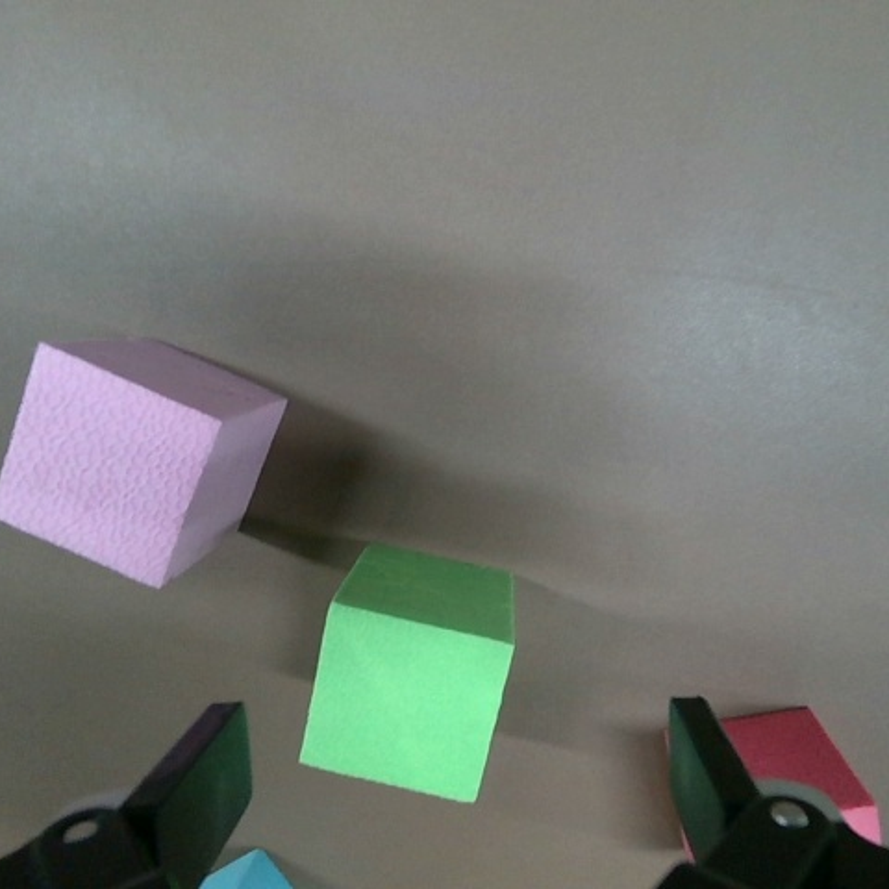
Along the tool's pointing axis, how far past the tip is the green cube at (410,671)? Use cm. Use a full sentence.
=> In the pointing direction, the distance still to close between the jaws and the green cube at (410,671) is 6.6 cm.
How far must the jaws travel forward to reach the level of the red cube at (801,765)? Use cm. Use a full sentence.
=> Ignoring sideways offset, the red cube at (801,765) is ahead of the fingertips along the tool axis by 8.3 cm.
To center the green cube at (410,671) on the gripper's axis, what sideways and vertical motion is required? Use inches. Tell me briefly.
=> Move 0.8 in to the left and 0.8 in down.
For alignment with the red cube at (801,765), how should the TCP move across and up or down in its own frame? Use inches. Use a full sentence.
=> Move the gripper 4.6 in to the right and 2.5 in down.
